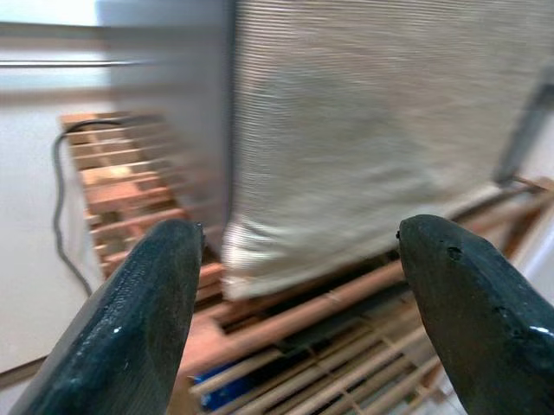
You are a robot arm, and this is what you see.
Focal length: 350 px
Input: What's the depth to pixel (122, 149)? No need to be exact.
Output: 0.47 m
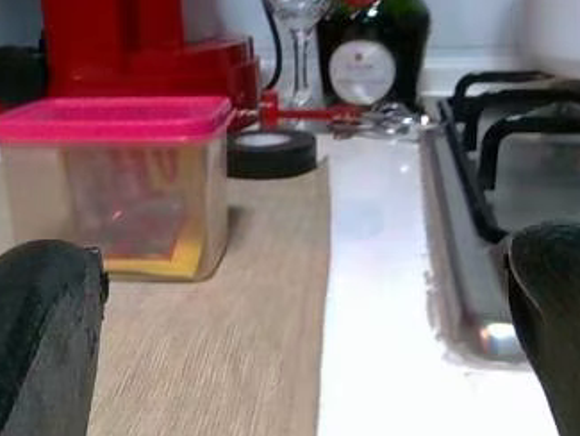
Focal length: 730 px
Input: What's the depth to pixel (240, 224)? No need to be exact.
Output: 0.37 m
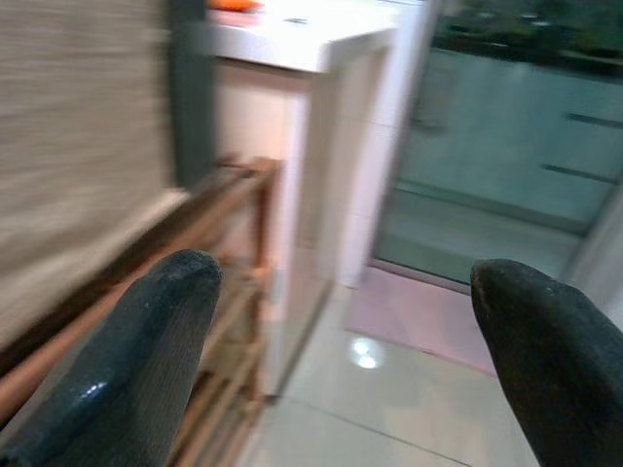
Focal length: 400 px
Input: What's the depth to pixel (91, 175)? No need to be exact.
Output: 0.28 m
